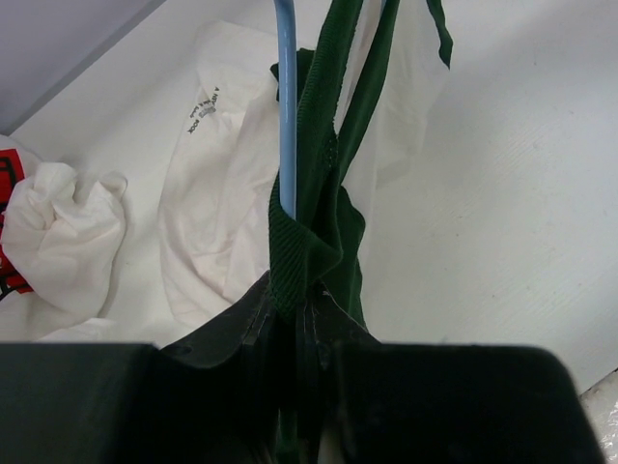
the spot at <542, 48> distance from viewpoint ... 16.7 inches
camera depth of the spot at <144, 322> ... 18.2 inches
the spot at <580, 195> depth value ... 15.5 inches
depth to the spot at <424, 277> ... 16.2 inches
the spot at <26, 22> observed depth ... 18.9 inches
